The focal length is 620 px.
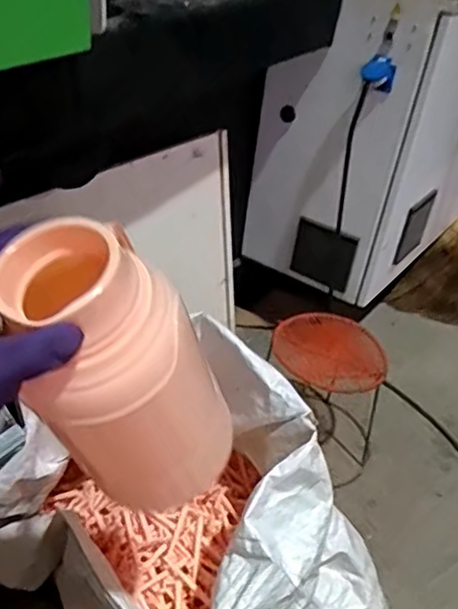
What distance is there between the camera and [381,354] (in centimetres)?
126.4

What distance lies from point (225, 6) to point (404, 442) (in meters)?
0.953

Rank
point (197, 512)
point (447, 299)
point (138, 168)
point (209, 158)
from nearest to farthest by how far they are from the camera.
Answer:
point (197, 512)
point (138, 168)
point (209, 158)
point (447, 299)

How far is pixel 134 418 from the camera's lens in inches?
15.28

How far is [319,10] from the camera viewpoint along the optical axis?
1.157 meters

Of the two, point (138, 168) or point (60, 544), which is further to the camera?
point (138, 168)

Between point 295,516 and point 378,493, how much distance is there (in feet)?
1.929

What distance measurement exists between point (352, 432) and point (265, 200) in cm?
56.4

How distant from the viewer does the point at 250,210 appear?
1516 millimetres

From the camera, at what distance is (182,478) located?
466 mm

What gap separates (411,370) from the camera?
5.300 feet

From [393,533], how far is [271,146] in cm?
83.8

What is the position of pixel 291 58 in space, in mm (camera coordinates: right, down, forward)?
(115, -464, 1217)

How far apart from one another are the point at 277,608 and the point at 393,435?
757 millimetres

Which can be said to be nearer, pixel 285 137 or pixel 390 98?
pixel 390 98

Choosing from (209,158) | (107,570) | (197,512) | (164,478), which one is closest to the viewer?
(164,478)

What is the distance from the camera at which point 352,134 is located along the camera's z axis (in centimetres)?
123.7

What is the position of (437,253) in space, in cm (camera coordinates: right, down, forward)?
(57.6, -14.0, 180.9)

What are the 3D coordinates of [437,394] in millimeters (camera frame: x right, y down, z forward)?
(494, 218, 1530)

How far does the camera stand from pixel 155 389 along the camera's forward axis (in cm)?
38.7

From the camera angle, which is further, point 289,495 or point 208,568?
point 208,568

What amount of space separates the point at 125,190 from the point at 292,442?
516 mm

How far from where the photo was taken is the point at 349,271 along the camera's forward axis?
55.09 inches
